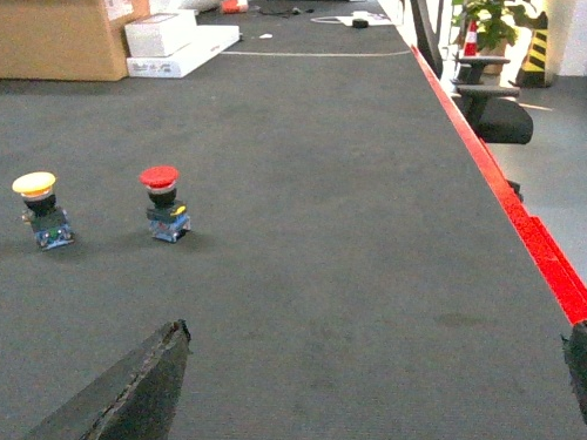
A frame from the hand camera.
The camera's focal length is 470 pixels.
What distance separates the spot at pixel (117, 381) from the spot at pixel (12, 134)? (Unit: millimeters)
My estimate is 947 millimeters.
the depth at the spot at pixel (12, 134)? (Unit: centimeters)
The spot at pixel (12, 134) sits about 88 centimeters away.
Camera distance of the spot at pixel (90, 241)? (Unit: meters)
Depth: 0.55 meters.
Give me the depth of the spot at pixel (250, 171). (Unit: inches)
Depth: 28 inches.
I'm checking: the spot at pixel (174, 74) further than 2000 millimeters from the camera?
no
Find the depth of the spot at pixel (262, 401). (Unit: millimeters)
I'd say 348 millimeters.
